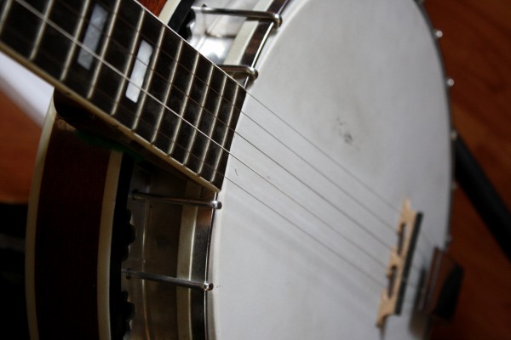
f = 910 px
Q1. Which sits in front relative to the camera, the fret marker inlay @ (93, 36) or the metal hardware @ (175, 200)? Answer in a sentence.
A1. Between the fret marker inlay @ (93, 36) and the metal hardware @ (175, 200), the one more in the foreground is the fret marker inlay.

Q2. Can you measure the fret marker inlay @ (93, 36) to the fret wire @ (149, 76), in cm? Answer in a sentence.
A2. As the crow flies, the fret marker inlay @ (93, 36) to the fret wire @ (149, 76) is 3.8 centimeters.

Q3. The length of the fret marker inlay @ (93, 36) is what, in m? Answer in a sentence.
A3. Based on the photo, the length of the fret marker inlay @ (93, 36) is estimated at 0.027 meters.

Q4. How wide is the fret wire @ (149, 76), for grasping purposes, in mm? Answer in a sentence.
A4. For the fret wire @ (149, 76), the width is 2 millimeters.

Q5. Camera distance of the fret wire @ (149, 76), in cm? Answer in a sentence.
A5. The estimated depth of the fret wire @ (149, 76) from the camera is 41.7 centimeters.

